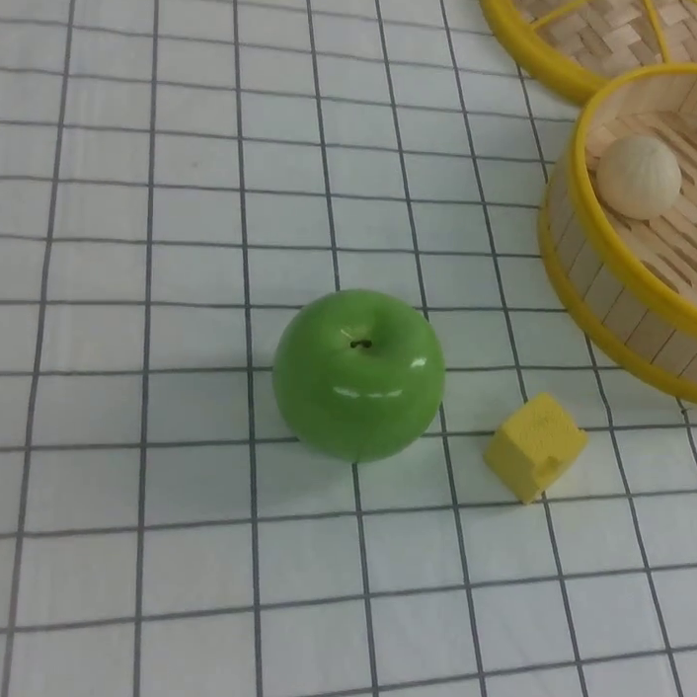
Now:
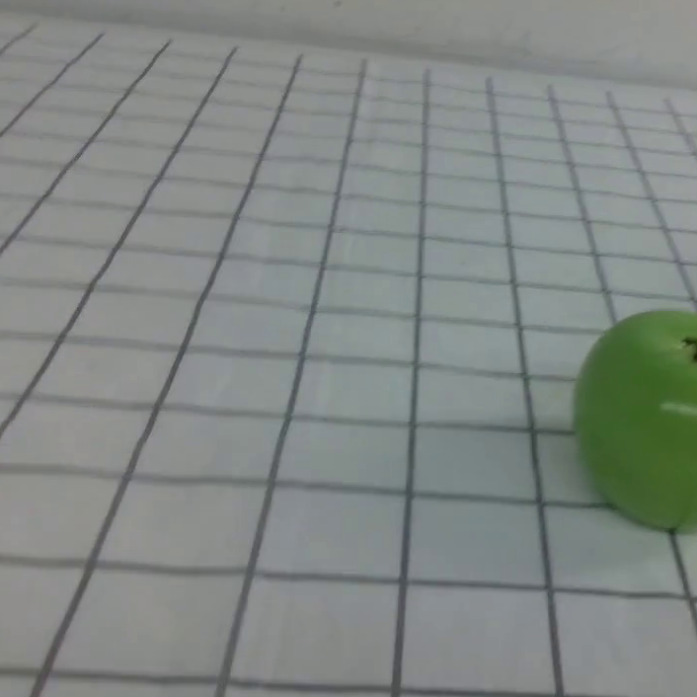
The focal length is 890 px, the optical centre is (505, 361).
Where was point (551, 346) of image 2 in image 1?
[273, 268]
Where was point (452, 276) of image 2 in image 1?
[183, 185]
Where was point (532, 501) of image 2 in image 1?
[245, 441]
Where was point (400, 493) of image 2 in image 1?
[135, 446]
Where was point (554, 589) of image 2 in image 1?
[258, 520]
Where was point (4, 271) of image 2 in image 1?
out of view
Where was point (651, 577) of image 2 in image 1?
[333, 499]
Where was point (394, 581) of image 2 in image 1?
[133, 529]
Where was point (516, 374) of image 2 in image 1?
[240, 305]
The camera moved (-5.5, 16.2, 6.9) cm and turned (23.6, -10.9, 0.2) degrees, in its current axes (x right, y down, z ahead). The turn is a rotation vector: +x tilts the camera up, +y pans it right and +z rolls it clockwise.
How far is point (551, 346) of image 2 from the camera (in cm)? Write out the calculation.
In image 1: (273, 268)
Lens distortion: small
Without the rotation = (273, 268) rotated by (-23.6, 10.9, -0.2) degrees = (444, 643)
Parallax in y = 643 - 346 = 297 px
Pixels from centre = 643 - 361 = 282 px
Depth = (focal length × move down - pixels from centre × move ahead) / parallax = (890 × 16.2 - 282 × 6.9) / 297 = (14418 - 1945.8) / 297 = 12472.2 / 297 = 42.0 cm
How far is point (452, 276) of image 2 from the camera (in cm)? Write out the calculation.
In image 1: (183, 185)
Lens distortion: small
Without the rotation = (183, 185) rotated by (-23.6, 10.9, -0.2) degrees = (365, 558)
Parallax in y = 558 - 276 = 282 px
Pixels from centre = 558 - 361 = 197 px
Depth = (focal length × move down - pixels from centre × move ahead) / parallax = (890 × 16.2 - 197 × 6.9) / 282 = (14418 - 1359.3) / 282 = 13058.7 / 282 = 46.3 cm
